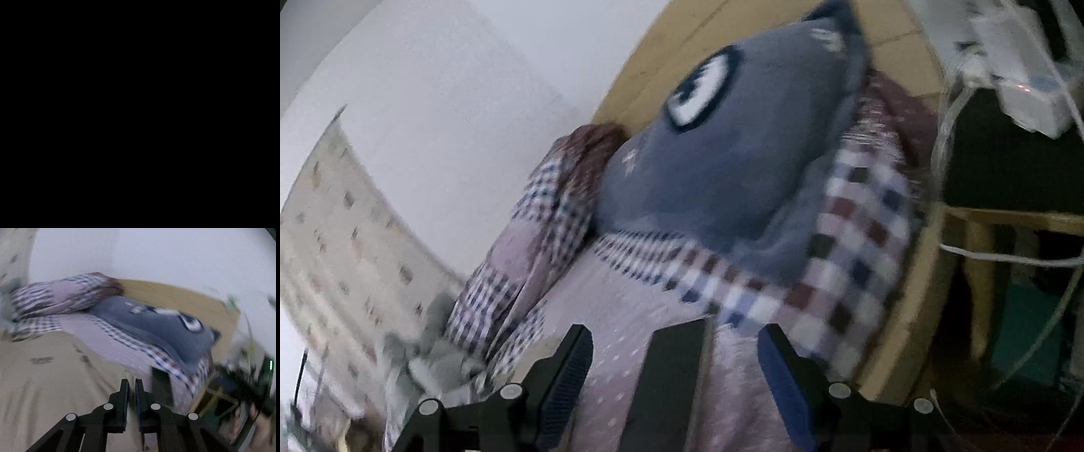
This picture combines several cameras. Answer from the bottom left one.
Input: Measure how far the bed seen at (101, 341) and the bunched checked quilt seen at (64, 293) are from each other. [millimetres] Roughly is fine.
Output: I get 547 mm.
Input: depth from camera for the beige garment seen at (34, 382)
[millimetres] Roughly is fine.
Output: About 208 mm from the camera.
Input: I want the depth gap: how far behind the spot at pixel (183, 323) is the bunched checked quilt seen at (64, 293) in millimetres? Roughly is fine.
Output: Close to 224 mm.
Input: how far is the spot at pixel (143, 324) from the beige garment seen at (34, 382) in real life
[millimetres] Roughly is fine.
Output: Around 542 mm, point to point.
Input: Which is closer to where the photo was taken from, the bed seen at (101, 341) or the spot at pixel (206, 269)?
Output: The bed seen at (101, 341) is closest.
Input: Is the spot at pixel (138, 284) nearer to the point the photo was taken from than the spot at pixel (151, 310)?
Output: no
Input: The spot at pixel (187, 327) and the spot at pixel (86, 258): which is further from the camera?
Output: The spot at pixel (86, 258) lies farther out.
